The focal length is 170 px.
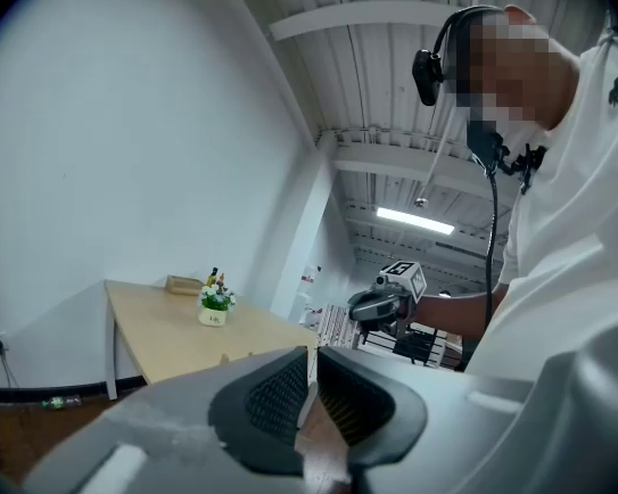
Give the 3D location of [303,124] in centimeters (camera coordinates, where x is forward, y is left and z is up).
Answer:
(165.6, 6.0, 132.7)

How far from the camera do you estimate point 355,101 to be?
158.7cm

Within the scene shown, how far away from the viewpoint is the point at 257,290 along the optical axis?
1.742 m

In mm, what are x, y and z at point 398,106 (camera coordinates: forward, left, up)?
(1450, -960, 1525)

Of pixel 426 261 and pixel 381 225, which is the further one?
pixel 426 261

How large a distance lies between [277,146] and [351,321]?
5.629 ft

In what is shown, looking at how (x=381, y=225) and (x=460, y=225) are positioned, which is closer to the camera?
(x=460, y=225)

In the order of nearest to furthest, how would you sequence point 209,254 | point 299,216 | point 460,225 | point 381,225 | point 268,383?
point 268,383 → point 209,254 → point 299,216 → point 460,225 → point 381,225

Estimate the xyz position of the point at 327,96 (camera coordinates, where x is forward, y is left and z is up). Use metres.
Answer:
(1.619, -0.207, 1.727)

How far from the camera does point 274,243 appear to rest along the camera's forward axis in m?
1.831

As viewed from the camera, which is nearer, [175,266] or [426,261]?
[175,266]

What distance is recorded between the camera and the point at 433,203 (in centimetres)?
255.0

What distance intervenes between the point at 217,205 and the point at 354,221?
317.1 centimetres

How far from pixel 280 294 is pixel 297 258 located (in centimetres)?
44.1

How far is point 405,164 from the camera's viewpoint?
1849 millimetres

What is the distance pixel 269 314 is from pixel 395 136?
245.4 centimetres

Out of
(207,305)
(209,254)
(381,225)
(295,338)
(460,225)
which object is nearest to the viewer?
(207,305)

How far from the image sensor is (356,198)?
135.41 inches

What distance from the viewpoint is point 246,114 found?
1121 mm

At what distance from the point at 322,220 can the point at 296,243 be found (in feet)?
4.346

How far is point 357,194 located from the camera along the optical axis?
328.0 cm

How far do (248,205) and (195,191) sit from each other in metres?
0.504

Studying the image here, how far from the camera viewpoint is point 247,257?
1.563 m
